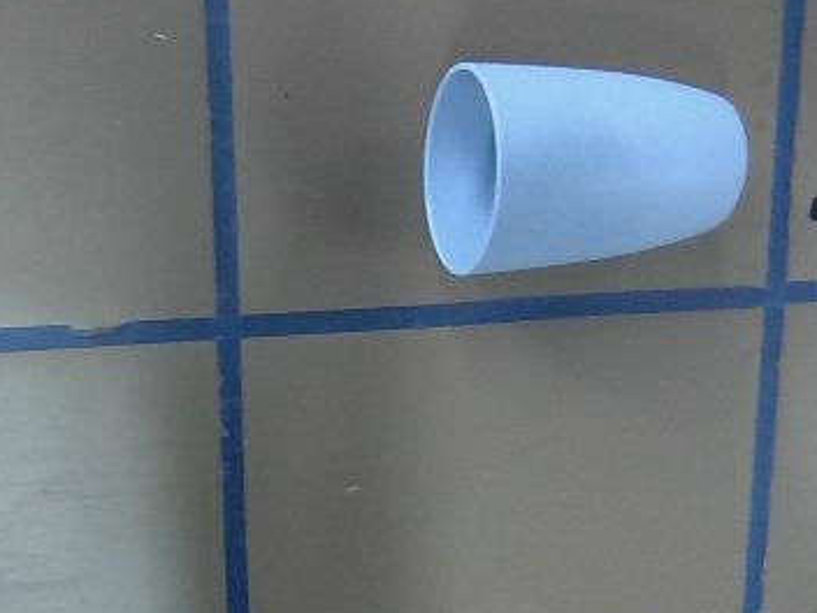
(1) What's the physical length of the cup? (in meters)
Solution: about 0.128 m
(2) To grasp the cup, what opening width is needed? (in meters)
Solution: about 0.069 m
